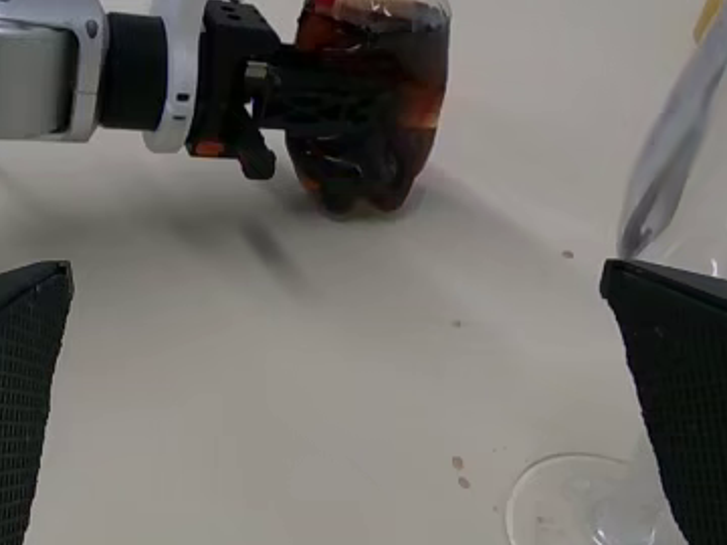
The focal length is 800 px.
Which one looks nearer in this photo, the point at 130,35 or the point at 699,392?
the point at 699,392

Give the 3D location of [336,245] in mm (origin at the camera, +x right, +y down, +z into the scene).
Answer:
(-14, -13, 382)

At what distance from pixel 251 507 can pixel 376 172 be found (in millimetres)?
168

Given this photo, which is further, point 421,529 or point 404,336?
point 404,336

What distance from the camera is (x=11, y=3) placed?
27.9 cm

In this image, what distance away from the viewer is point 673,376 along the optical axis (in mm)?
94

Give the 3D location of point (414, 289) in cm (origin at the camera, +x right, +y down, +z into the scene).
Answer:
(2.2, 0.7, 36.7)

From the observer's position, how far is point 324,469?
0.282 metres

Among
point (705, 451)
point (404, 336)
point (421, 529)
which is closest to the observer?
point (705, 451)

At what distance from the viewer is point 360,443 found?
29.4 cm

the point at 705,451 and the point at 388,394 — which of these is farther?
the point at 388,394

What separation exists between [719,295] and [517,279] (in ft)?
0.978

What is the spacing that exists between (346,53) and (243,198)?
9.8cm

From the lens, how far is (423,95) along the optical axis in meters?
0.364

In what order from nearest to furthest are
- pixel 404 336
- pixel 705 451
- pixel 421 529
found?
pixel 705 451, pixel 421 529, pixel 404 336

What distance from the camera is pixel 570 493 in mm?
293

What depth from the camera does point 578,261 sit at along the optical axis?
401 mm

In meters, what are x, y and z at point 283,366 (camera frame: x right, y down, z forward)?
(-0.032, 0.036, 0.317)

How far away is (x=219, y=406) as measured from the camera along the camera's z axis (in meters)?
0.296

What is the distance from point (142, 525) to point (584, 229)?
269 millimetres

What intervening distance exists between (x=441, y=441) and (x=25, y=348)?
0.234 m

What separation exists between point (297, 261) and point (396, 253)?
48 mm

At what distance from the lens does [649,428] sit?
10.1 centimetres
